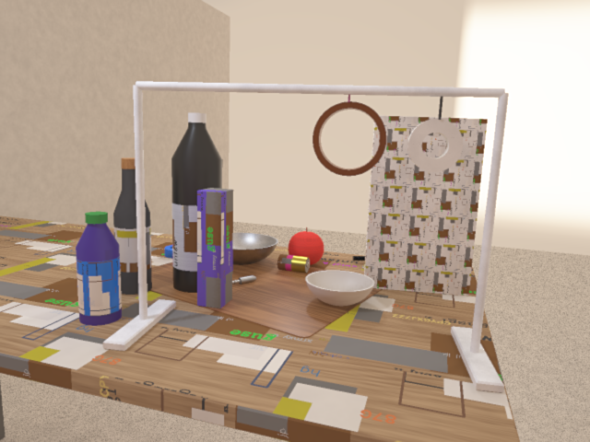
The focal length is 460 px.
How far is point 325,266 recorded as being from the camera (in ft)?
3.297

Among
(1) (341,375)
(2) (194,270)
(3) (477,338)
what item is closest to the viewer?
(1) (341,375)

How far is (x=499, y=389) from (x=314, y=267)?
523mm

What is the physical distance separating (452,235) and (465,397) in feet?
1.219

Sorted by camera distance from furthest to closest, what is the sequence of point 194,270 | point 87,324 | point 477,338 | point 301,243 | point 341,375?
point 301,243
point 194,270
point 87,324
point 477,338
point 341,375

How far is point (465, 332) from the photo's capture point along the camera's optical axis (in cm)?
64.9

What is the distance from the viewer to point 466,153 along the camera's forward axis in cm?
79.4

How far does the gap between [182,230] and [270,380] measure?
13.83 inches

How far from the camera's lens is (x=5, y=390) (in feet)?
6.272

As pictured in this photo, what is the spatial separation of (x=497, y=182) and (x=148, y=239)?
0.558 metres

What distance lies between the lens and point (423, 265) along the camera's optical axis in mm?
839

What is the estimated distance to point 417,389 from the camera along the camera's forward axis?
1.697 feet

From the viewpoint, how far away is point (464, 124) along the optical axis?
0.787 meters

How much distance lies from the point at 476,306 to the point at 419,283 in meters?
0.266

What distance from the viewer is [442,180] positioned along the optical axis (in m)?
0.808

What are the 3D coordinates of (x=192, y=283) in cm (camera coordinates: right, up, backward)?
(-18.0, -10.9, -79.8)

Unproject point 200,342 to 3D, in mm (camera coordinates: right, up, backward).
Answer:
(-128, -164, -617)

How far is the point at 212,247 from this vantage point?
71.7cm

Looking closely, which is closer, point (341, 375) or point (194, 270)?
point (341, 375)

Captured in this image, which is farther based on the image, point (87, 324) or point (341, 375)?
point (87, 324)

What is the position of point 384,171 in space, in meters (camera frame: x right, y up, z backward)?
(0.162, 0.089, -0.820)

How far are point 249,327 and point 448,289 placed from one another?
0.390 metres
